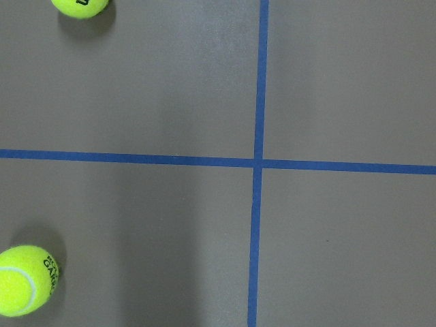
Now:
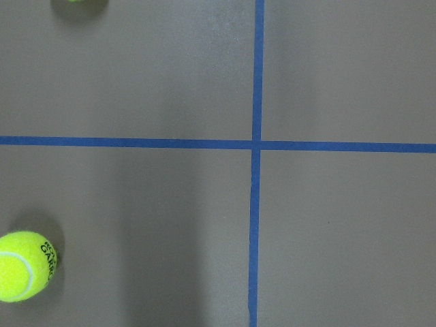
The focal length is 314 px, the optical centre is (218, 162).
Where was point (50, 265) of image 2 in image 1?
[52, 279]
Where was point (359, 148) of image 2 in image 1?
[358, 168]
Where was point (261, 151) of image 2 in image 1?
[263, 169]
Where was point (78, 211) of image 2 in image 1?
[80, 225]
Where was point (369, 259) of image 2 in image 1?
[367, 277]
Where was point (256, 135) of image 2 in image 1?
[258, 153]
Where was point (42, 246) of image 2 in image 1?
[45, 261]
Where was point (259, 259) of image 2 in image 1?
[259, 276]
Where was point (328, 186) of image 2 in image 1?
[327, 205]
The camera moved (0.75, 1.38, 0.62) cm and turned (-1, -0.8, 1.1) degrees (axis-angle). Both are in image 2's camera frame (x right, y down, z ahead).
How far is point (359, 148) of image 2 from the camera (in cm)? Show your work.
Same point in image 1: (358, 168)
Lens distortion: small
Corrected for the turn = (358, 168) rotated by (1, 0.8, -1.1) degrees = (363, 160)
Parallax in y = 160 − 148 = 12 px
Pixels from centre = 160 − 162 = -2 px
Depth = (focal length × move down − pixels from centre × move ahead) ÷ parallax = (314 × 1.38 − (-2) × 0.62) ÷ 12 = (433.32 − (-1.24)) ÷ 12 = 434.56 ÷ 12 = 36.2 cm
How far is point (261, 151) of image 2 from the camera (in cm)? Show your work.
Same point in image 1: (263, 169)
Lens distortion: small
Corrected for the turn = (263, 169) rotated by (1, 0.8, -1.1) degrees = (268, 163)
Parallax in y = 163 − 151 = 12 px
Pixels from centre = 163 − 162 = 1 px
Depth = (focal length × move down − pixels from centre × move ahead) ÷ parallax = (314 × 1.38 − 1 × 0.62) ÷ 12 = (433.32 − 0.62) ÷ 12 = 432.7 ÷ 12 = 36.1 cm
